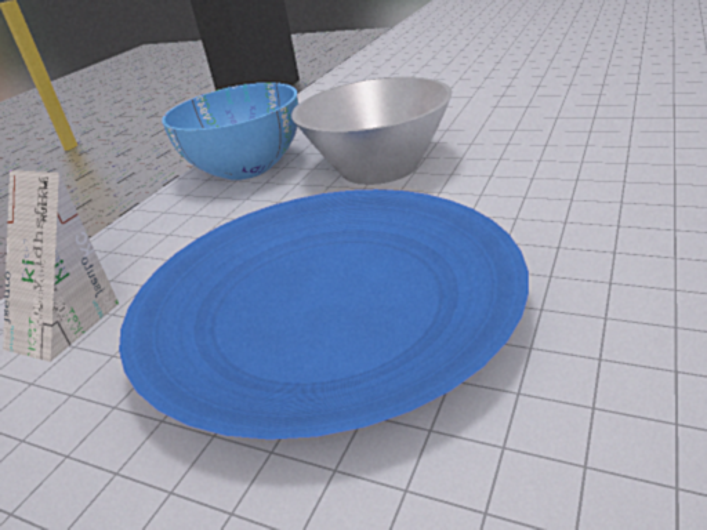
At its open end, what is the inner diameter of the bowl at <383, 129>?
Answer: 0.118 m.
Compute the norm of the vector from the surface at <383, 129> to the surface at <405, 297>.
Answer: 0.139 m.
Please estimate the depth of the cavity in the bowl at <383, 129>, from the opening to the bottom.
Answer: 0.047 m.
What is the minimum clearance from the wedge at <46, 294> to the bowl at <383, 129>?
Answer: 0.169 m.
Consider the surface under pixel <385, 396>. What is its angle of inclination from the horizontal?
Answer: 20°.
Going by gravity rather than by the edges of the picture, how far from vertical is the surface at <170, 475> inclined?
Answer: 90°.
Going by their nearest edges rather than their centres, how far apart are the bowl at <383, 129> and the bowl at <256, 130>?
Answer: 0.004 m.
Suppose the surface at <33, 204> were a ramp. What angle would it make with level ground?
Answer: 59°.
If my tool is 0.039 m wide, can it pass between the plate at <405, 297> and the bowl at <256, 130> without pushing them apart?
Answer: Yes.
